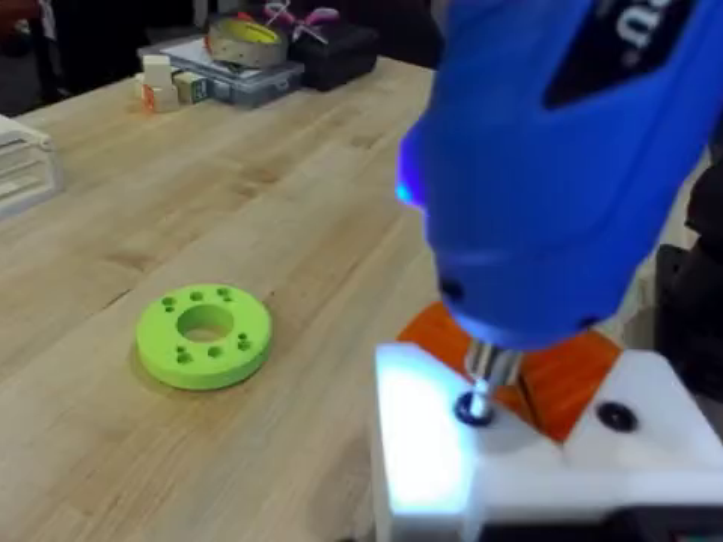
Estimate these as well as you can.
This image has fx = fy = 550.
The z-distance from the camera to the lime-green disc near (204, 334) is 38.4 centimetres.
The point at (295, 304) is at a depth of 42.5 centimetres.
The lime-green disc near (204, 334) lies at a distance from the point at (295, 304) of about 7.5 centimetres.
